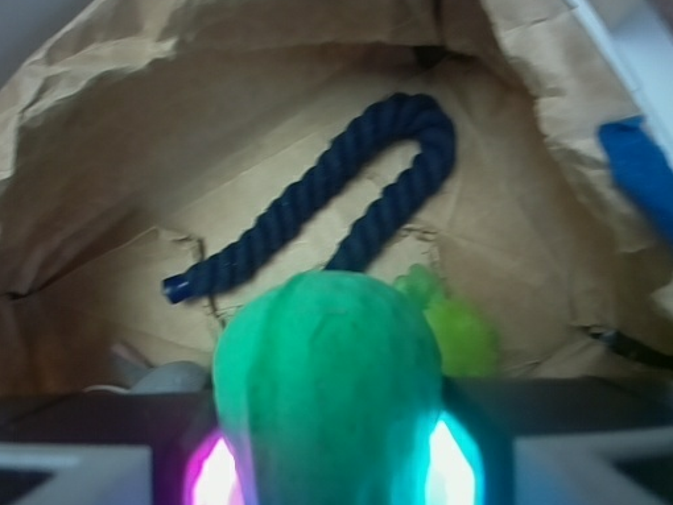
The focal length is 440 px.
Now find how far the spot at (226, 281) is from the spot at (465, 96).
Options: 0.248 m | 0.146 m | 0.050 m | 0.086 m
0.146 m

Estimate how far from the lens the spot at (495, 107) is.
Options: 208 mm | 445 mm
208 mm

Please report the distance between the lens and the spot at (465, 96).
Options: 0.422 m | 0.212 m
0.212 m

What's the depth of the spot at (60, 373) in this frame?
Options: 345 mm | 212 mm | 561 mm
212 mm

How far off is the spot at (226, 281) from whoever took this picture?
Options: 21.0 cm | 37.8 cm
21.0 cm

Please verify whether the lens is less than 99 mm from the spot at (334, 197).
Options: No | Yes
No

